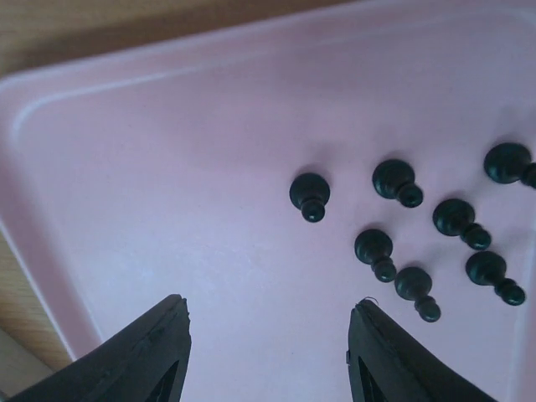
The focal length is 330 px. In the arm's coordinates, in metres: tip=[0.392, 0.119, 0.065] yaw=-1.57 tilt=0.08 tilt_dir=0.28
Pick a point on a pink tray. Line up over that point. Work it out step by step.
Pink tray: at (152, 159)
Going straight down, the gripper lands at: (275, 238)
Gap right in the image ≈ -0.049 m
Gap up in the image ≈ 0.034 m
Image right, in the arm's axes = (cos(yaw), sin(yaw)) = (cos(-1.57), sin(-1.57)) = (0.001, -1.000)
Image up, in the arm's axes = (-sin(yaw), cos(yaw)) = (1.000, 0.001)
Move = gap right * image right + gap up * image up = -0.049 * (0.001, -1.000) + 0.034 * (1.000, 0.001) = (0.034, 0.049) m
New position = tip + move = (0.392, 0.119) + (0.034, 0.049) = (0.426, 0.168) m
Length of the move = sqrt(0.034^2 + 0.049^2) = 0.060 m
Lined up already (within 0.02 m)? 0.060 >= 0.02, so no
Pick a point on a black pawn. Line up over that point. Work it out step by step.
Black pawn: at (412, 280)
Going straight down, the gripper lands at: (275, 238)
Gap right in the image ≈ 0.060 m
Gap up in the image ≈ -0.017 m
Image right, in the arm's axes = (cos(yaw), sin(yaw)) = (cos(-1.57), sin(-1.57)) = (0.001, -1.000)
Image up, in the arm's axes = (-sin(yaw), cos(yaw)) = (1.000, 0.001)
Move = gap right * image right + gap up * image up = 0.060 * (0.001, -1.000) + (-0.017) * (1.000, 0.001) = (-0.017, -0.060) m
New position = tip + move = (0.392, 0.119) + (-0.017, -0.060) = (0.375, 0.059) m
Length of the move = sqrt((-0.017)^2 + (-0.060)^2) = 0.062 m
Lined up already (within 0.02 m)? 0.062 >= 0.02, so no
